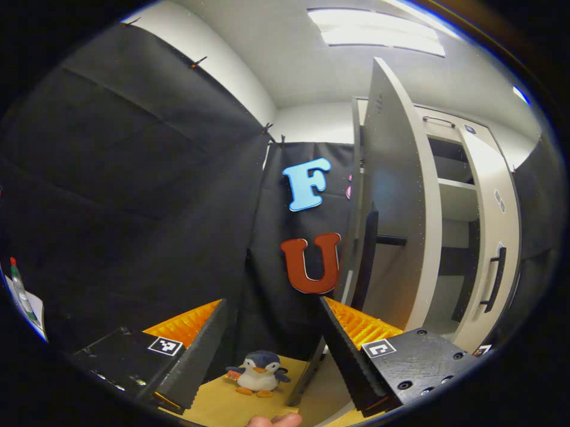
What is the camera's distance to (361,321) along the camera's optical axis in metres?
0.10

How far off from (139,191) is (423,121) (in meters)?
0.86

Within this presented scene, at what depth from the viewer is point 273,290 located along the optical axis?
36.97 inches

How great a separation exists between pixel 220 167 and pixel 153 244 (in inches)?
18.38

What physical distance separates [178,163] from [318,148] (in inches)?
37.62

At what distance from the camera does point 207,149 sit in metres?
0.71

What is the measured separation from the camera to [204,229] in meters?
0.73

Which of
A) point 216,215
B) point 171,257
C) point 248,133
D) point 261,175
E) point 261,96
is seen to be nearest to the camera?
point 171,257

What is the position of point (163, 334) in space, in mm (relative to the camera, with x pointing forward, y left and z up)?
(70, 67, -75)

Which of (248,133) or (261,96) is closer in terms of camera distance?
(248,133)

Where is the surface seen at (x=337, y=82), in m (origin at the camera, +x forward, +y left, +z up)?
(1.503, -0.538, 1.529)

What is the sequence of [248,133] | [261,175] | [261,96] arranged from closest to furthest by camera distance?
[248,133], [261,175], [261,96]

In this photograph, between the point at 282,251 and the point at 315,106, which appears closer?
the point at 282,251

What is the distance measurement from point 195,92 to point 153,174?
375mm

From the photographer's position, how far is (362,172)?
0.41 meters

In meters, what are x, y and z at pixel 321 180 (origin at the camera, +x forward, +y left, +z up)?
(1.131, -0.216, 0.223)

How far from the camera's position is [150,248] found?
0.51 meters

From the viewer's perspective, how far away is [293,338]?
33.10 inches

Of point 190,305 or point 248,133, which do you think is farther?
point 248,133

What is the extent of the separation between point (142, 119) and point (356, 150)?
608 millimetres

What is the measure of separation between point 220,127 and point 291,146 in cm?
68.0

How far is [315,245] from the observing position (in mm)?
934

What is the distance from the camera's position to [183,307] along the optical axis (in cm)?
61.1
